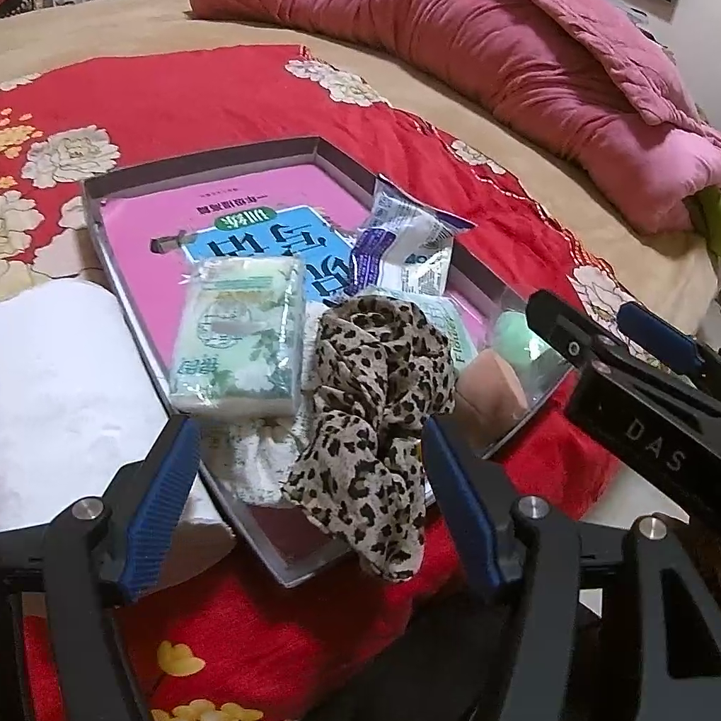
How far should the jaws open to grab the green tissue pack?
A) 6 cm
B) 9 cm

A

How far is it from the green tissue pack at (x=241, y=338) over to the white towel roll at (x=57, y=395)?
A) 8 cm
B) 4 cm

A

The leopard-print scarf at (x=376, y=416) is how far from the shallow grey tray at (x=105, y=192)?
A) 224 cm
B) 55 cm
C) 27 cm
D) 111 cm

C

